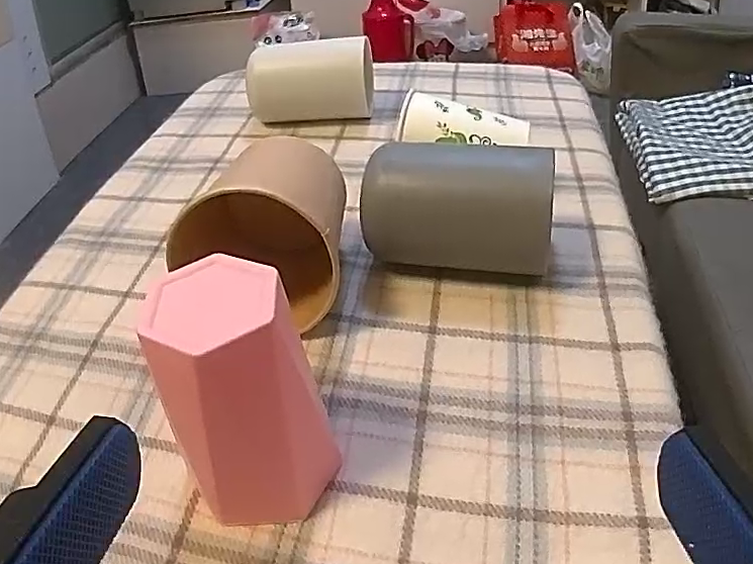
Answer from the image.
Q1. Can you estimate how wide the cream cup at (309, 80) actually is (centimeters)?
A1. About 7.0 centimetres

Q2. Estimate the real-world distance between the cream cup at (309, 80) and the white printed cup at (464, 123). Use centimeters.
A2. About 17.1 centimetres

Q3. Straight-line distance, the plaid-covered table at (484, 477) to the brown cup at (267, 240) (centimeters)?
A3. About 20.4 centimetres

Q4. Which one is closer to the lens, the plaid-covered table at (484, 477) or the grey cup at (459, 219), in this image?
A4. The plaid-covered table

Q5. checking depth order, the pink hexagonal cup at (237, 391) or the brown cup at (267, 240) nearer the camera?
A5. The pink hexagonal cup

